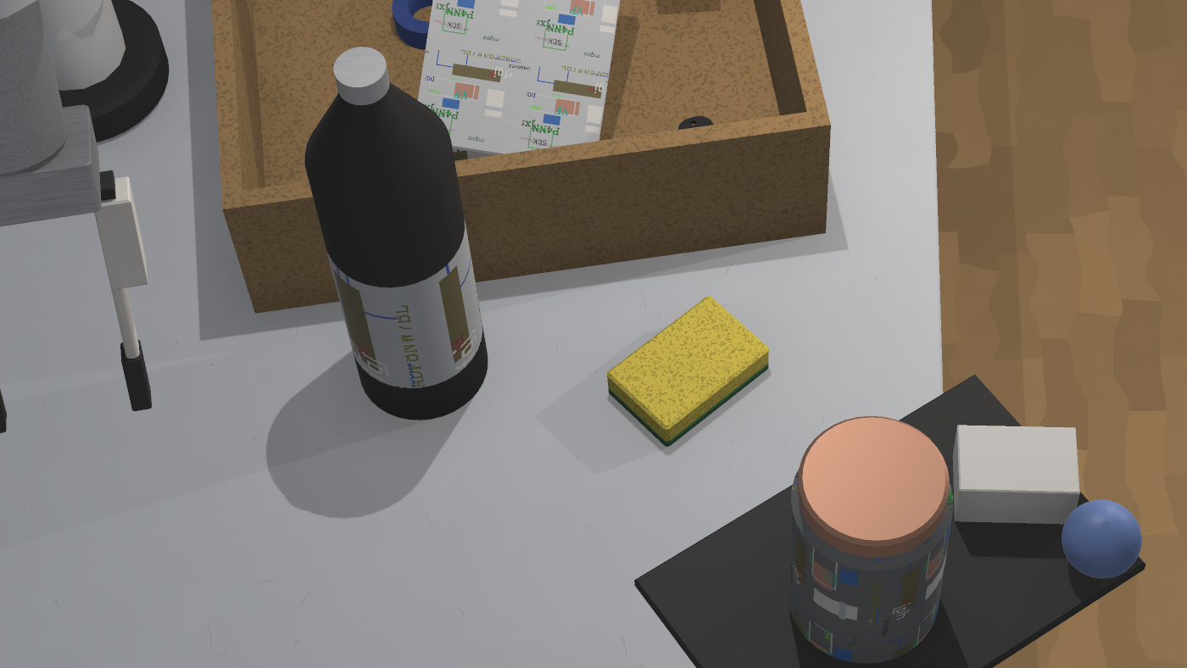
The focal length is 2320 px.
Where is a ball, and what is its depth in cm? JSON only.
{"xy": [1101, 539], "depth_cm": 115.7}
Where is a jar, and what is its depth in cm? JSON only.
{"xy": [868, 539], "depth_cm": 106.5}
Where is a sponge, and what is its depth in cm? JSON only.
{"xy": [688, 370], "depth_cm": 153.1}
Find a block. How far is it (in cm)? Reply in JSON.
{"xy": [1015, 474], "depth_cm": 118.5}
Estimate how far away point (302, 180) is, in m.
1.665
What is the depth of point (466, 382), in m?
1.539
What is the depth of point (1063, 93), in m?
2.698
